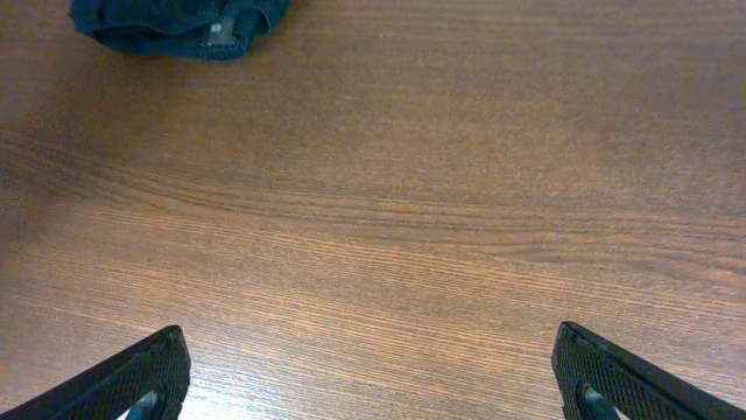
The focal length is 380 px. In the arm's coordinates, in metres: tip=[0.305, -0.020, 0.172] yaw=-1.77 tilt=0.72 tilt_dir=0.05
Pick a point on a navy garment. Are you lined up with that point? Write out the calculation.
Navy garment: at (205, 29)
Going straight down, the gripper lands at: (425, 318)
Gap right in the picture ≈ -0.190 m
Gap up in the picture ≈ 0.246 m
Picture right, in the arm's axes = (cos(yaw), sin(yaw)) = (cos(-1.77), sin(-1.77)) = (-0.198, -0.980)
Picture up, in the arm's axes = (-sin(yaw), cos(yaw)) = (0.980, -0.198)
Move = gap right * picture right + gap up * picture up = -0.190 * (-0.198, -0.980) + 0.246 * (0.980, -0.198) = (0.279, 0.137) m
Goal = tip + move = (0.305, -0.020) + (0.279, 0.137) = (0.584, 0.117) m
Distance to move = sqrt(0.279^2 + 0.137^2) = 0.311 m
Lined up (within 0.02 m)? 0.311 >= 0.02, so no
